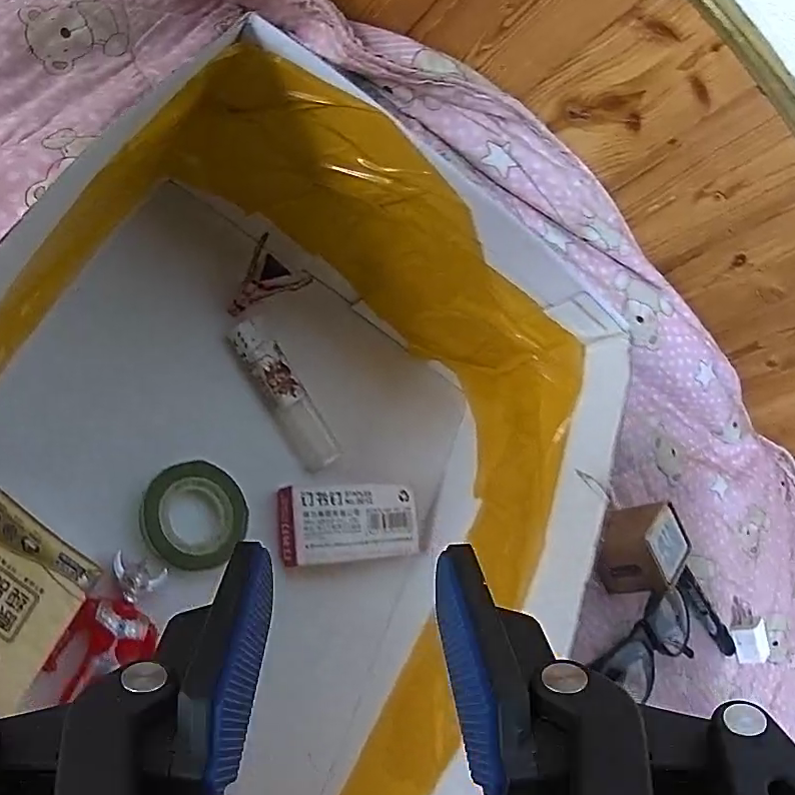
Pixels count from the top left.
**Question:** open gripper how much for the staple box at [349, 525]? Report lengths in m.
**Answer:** ~0.04 m

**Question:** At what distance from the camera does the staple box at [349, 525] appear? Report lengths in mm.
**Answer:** ~285 mm

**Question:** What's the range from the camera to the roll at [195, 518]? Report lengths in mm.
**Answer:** ~259 mm

